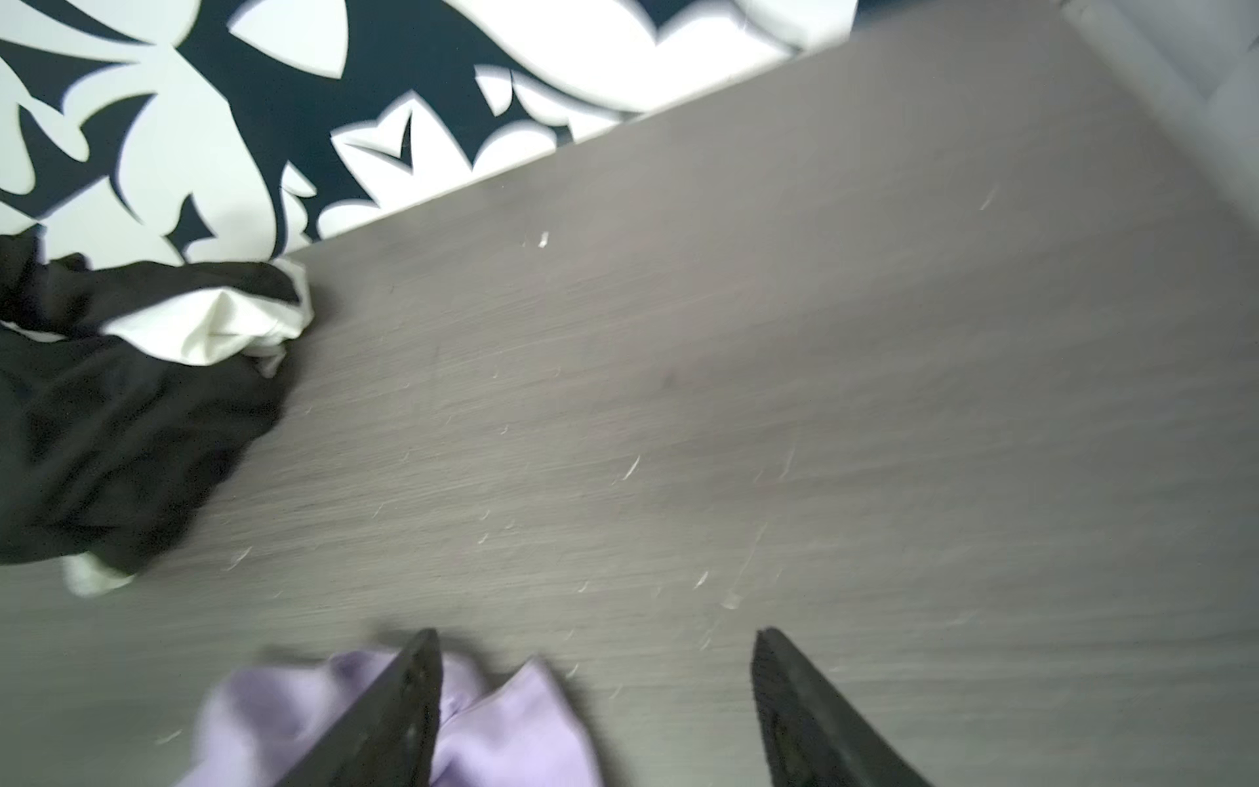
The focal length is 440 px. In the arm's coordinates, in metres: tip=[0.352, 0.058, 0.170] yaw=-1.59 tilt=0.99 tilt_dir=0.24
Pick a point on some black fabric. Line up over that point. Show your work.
Black fabric: at (124, 430)
Where the gripper would land: (711, 642)
Error right in the image ≈ -0.407 m
Error up in the image ≈ 0.137 m
Image right, in the arm's axes = (cos(yaw), sin(yaw)) = (cos(-1.59), sin(-1.59)) = (-0.019, -1.000)
Image up, in the arm's axes = (-sin(yaw), cos(yaw)) = (1.000, -0.019)
Move = error right × image right + error up × image up = -0.407 × (-0.019, -1.000) + 0.137 × (1.000, -0.019) = (0.145, 0.404) m
Goal = tip + move = (0.352, 0.058) + (0.145, 0.404) = (0.497, 0.462) m
Distance to move = √(0.145² + 0.404²) = 0.429 m
Lined up already (within 0.02 m)? 0.429 ≥ 0.02, so no
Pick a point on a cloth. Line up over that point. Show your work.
Cloth: at (513, 739)
Where the gripper would land: (711, 642)
Error right in the image ≈ -0.105 m
Error up in the image ≈ -0.040 m
Image right, in the arm's axes = (cos(yaw), sin(yaw)) = (cos(-1.59), sin(-1.59)) = (-0.019, -1.000)
Image up, in the arm's axes = (-sin(yaw), cos(yaw)) = (1.000, -0.019)
Move = error right × image right + error up × image up = -0.105 × (-0.019, -1.000) + (-0.040) × (1.000, -0.019) = (-0.038, 0.106) m
Goal = tip + move = (0.352, 0.058) + (-0.038, 0.106) = (0.314, 0.164) m
Distance to move = √((-0.038)² + 0.106²) = 0.113 m
Lined up already (within 0.02 m)? 0.113 ≥ 0.02, so no
